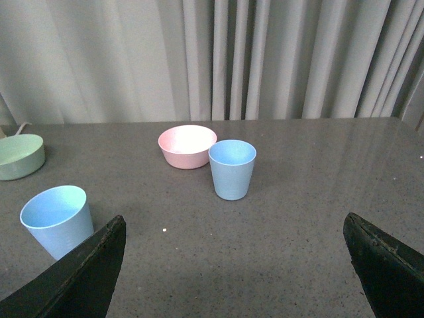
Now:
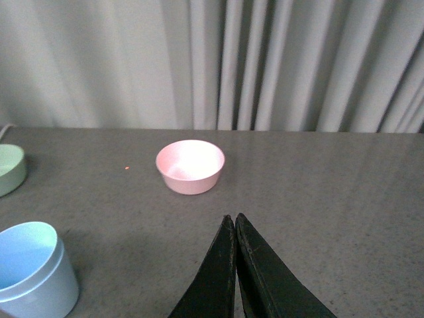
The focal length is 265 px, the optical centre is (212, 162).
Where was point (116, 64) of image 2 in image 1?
[121, 64]
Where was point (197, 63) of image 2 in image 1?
[192, 60]
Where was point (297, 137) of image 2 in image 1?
[282, 123]
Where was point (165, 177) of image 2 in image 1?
[167, 154]
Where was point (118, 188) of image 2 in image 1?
[125, 167]
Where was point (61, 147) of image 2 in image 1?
[73, 138]
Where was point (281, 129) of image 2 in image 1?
[268, 118]
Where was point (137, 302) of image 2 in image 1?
[145, 245]
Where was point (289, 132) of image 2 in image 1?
[276, 120]
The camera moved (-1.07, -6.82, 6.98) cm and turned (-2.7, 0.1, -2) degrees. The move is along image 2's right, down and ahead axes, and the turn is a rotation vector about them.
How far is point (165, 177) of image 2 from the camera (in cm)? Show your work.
Same point in image 1: (167, 154)
Lens distortion: small
Corrected for the turn = (167, 154) rotated by (2.7, -0.1, 2) degrees = (167, 140)
Parallax in y = 140 - 177 = -37 px
Pixels from centre = 140 - 162 = -22 px
Depth = (focal length · move down - pixels from centre · move ahead) / parallax = (265 · (-6.82) - (-22) · 6.98) / (-37) = (-1807.3 - (-153.56)) / (-37) = -1653.74 / (-37) = 44.7 cm
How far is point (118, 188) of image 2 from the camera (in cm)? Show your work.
Same point in image 1: (125, 167)
Lens distortion: small
Corrected for the turn = (125, 167) rotated by (2.7, -0.1, 2) degrees = (125, 151)
Parallax in y = 151 - 188 = -37 px
Pixels from centre = 151 - 162 = -11 px
Depth = (focal length · move down - pixels from centre · move ahead) / parallax = (265 · (-6.82) - (-11) · 6.98) / (-37) = (-1807.3 - (-76.78)) / (-37) = -1730.52 / (-37) = 46.8 cm
